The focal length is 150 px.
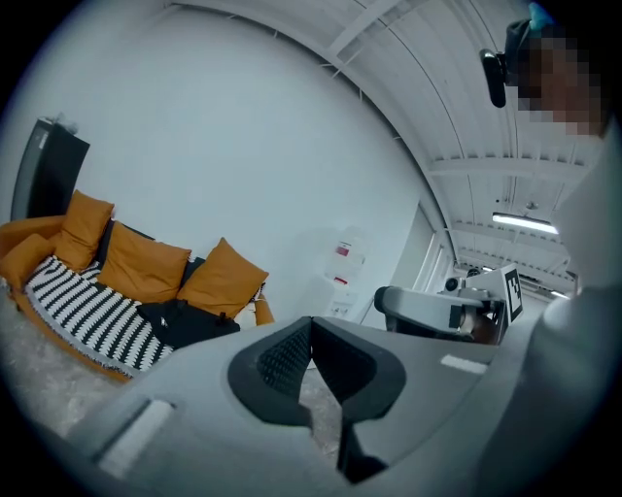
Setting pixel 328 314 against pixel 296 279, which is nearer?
pixel 328 314

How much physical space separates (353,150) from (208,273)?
1.549 m

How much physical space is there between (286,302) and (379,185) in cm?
153.4

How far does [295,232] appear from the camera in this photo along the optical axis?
3.725 ft

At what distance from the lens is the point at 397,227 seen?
177.2 cm

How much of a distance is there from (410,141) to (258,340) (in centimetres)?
223.8

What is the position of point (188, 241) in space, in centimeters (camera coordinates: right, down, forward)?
(-79.1, -3.2, 79.5)

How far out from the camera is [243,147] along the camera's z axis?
83.6 cm

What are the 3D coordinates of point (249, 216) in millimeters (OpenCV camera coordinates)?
(-415, -201, 958)

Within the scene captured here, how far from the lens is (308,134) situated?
3.329 feet

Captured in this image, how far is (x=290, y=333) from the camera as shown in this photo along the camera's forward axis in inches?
3.22

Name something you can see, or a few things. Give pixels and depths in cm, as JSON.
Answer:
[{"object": "backpack", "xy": [185, 319], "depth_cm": 51.2}]

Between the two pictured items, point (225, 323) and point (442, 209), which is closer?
point (225, 323)

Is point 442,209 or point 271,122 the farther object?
point 442,209

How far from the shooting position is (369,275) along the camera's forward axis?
1.662 meters

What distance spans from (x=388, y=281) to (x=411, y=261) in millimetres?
1083

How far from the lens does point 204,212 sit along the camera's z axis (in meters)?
0.817

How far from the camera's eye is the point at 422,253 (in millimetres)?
2754
